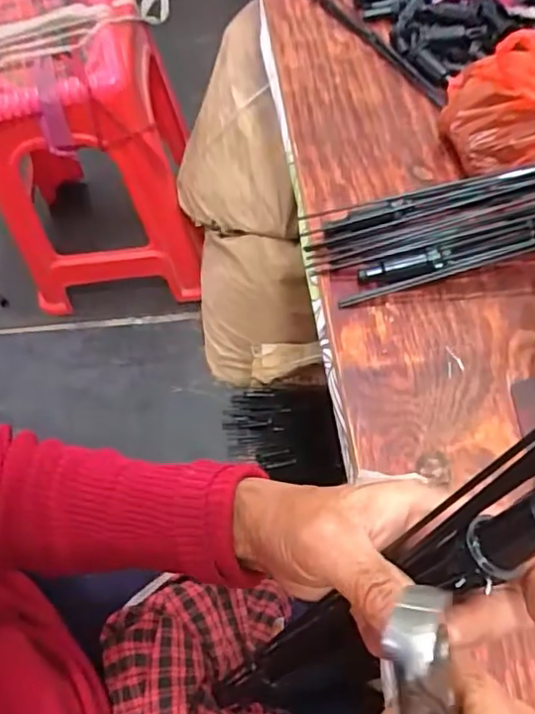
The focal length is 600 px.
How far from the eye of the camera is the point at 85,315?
4.714ft

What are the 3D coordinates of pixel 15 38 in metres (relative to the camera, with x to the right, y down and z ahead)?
(-0.423, -0.513, 1.100)

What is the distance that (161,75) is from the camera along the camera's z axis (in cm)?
125.5

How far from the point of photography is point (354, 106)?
667mm

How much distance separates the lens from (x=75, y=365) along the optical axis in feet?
4.459

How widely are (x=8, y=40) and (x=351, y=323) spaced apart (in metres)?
0.897

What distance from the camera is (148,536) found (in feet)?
1.082

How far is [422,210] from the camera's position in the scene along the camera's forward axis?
1.807ft

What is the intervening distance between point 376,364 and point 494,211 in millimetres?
168

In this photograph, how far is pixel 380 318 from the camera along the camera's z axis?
532 mm

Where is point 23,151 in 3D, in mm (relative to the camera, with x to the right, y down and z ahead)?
(-432, -344, 1130)

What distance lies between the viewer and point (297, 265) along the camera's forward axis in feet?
3.389

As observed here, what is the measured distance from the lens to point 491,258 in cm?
53.2

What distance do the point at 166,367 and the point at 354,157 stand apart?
0.838 m

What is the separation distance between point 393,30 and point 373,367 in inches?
16.75

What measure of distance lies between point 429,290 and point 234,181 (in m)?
0.585

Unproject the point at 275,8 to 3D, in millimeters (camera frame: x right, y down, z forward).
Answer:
(9, -383, 755)
